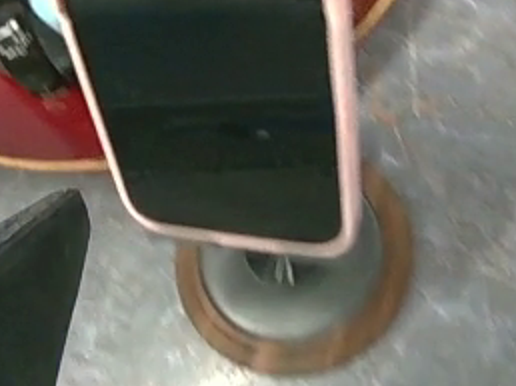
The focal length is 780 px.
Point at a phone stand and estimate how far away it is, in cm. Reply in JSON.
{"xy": [277, 313], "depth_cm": 29.1}
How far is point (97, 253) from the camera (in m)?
0.32
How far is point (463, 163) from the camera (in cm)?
31.8
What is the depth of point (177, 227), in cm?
24.8
